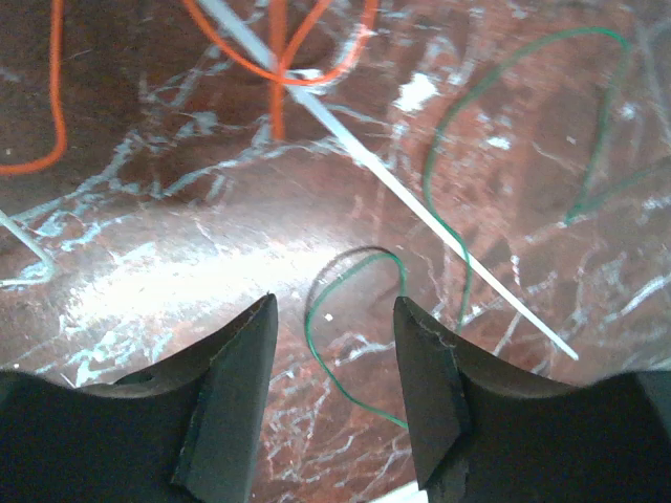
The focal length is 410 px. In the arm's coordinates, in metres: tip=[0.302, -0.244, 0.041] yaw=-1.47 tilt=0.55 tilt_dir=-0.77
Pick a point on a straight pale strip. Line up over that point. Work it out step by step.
Straight pale strip: pixel (354, 147)
Where the gripper would land: (275, 239)
Offset right in the image ≈ 0.041 m
Offset up in the image ≈ 0.038 m
Image right, in the arm's axes = (cos(yaw), sin(yaw)) = (cos(-1.47), sin(-1.47)) = (0.101, -0.995)
Image up, in the arm's axes = (-sin(yaw), cos(yaw)) = (0.995, 0.101)
Move = offset right * image right + offset up * image up = 0.041 * (0.101, -0.995) + 0.038 * (0.995, 0.101) = (0.042, -0.037) m
New position = tip + move = (0.302, -0.244) + (0.042, -0.037) = (0.344, -0.281) m
Distance to move = sqrt(0.042^2 + (-0.037)^2) = 0.056 m
Lined up before moving (within 0.02 m)? 0.056 >= 0.02, so no
